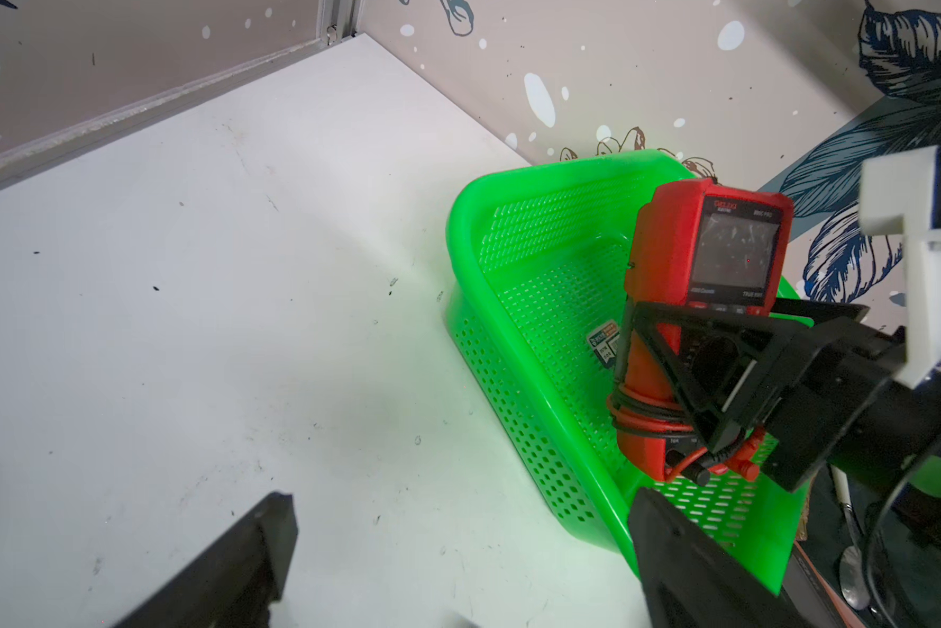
The left/right displacement of the bright green basket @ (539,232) relative to the tool tip is 0.07 metres to the right.
The left/right displacement of the sticker relative to the tool tip is 0.14 metres to the right.
The left/right displacement of the red-edged meter relative to the tool tip is 0.14 metres to the right.
The end-effector-frame vertical offset from the gripper line to the red-edged meter comes out to 0.03 metres up.
